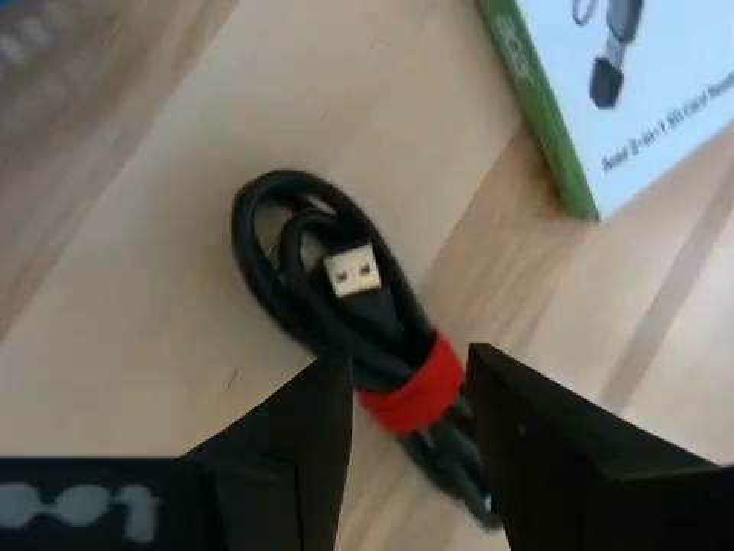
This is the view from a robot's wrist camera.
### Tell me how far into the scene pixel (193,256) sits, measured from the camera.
5.2in

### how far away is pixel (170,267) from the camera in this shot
5.1in

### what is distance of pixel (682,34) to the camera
6.4in

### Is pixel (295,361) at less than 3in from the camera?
No

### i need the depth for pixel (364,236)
5.2in

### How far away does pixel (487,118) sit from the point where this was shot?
6.2in

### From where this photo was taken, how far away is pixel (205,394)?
5.4in

